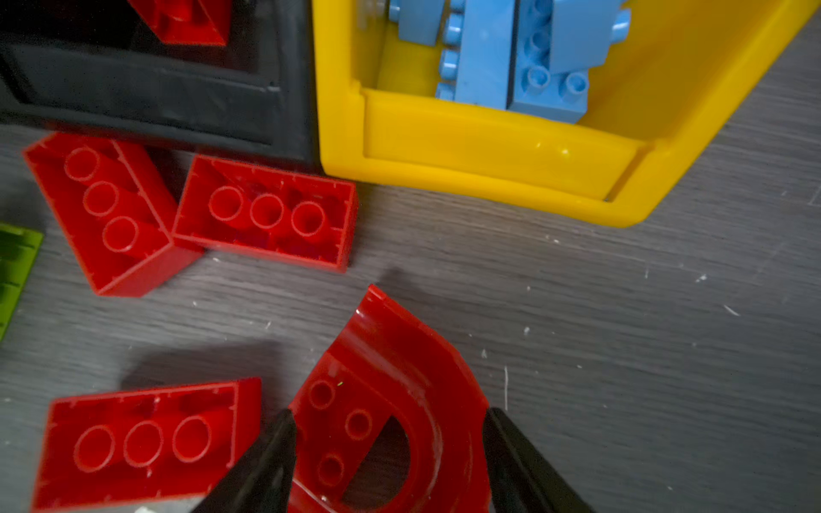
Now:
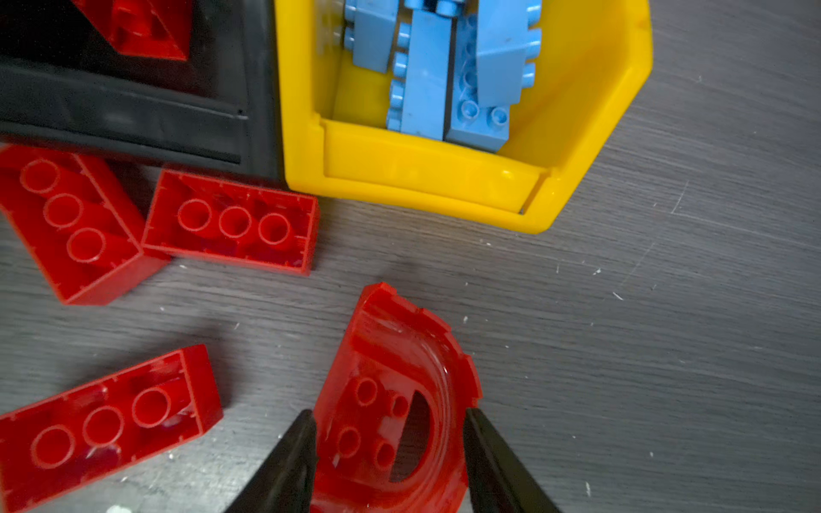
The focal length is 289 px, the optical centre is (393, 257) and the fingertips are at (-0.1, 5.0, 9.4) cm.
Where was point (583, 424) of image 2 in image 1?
[682, 472]
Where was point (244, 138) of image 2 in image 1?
[276, 114]
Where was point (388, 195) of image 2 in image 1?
[438, 179]
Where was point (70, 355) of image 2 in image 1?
[108, 347]
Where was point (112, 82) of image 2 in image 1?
[144, 59]
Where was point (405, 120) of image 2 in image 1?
[459, 90]
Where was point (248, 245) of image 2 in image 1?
[280, 236]
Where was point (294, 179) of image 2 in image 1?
[330, 161]
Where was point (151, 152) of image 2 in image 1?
[182, 135]
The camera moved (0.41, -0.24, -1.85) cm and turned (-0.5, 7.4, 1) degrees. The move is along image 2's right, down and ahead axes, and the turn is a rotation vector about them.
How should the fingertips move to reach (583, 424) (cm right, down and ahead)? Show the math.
Match in image 1: (682, 472)
Lens distortion: small
With the camera's turn undone = (682, 472) rotated by (0.5, -7.4, -1) degrees = (617, 441)
Disparity in x = 617 - 583 = 34 px
Pixels from centre = 617 - 393 = 224 px
Depth = (focal length * move right - pixels from centre * move ahead) / disparity = (289 * 0.41 - 224 * (-1.85)) / 34 = (118.49 - (-414.4)) / 34 = 532.89 / 34 = 15.7 cm
Right of the camera: about 10.4 cm
Down from the camera: about 8.6 cm
From the fingertips = (right, down, depth) - fingertips = (10.4, 8.6, 15.7) - (-0.1, 5.0, 9.4) = (10.5, 3.6, 6.3) cm
Between the fingers? no
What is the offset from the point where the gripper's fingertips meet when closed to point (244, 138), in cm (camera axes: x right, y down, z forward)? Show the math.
Match in image 1: (276, 114)
Lens distortion: small
With the camera's turn undone = (276, 114) rotated by (0.5, -7.4, -1) degrees = (226, 104)
Disparity in y = 104 - 138 = -34 px
Pixels from centre = 104 - 257 = -153 px
Depth = (focal length * move down - pixels from centre * move ahead) / disparity = (289 * (-0.24) - (-153) * (-1.85)) / (-34) = (-69.36 - 283.05) / (-34) = -352.41 / (-34) = 10.4 cm
Right of the camera: about -5.4 cm
Down from the camera: about -4.0 cm
From the fingertips = (right, down, depth) - fingertips = (-5.4, -4.0, 10.4) - (-0.1, 5.0, 9.4) = (-5.3, -9.0, 1.0) cm
Between the fingers? no
